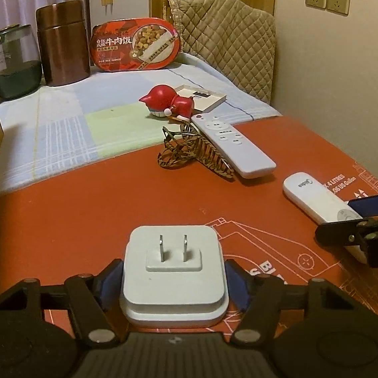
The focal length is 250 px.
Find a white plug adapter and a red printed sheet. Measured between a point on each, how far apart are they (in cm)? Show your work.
White plug adapter: at (173, 279), depth ≈ 12.6 cm
Red printed sheet: at (65, 219), depth ≈ 20.1 cm
Offset across the image ≈ 9.8 cm
Depth offset = 20.1 - 12.6 = 7.5 cm
Total distance = √(offset across the image² + depth offset²) = √(9.8² + 7.5²) = 12.3 cm
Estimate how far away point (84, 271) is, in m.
0.166
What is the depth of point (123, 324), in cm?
13.3
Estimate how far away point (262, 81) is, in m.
0.771
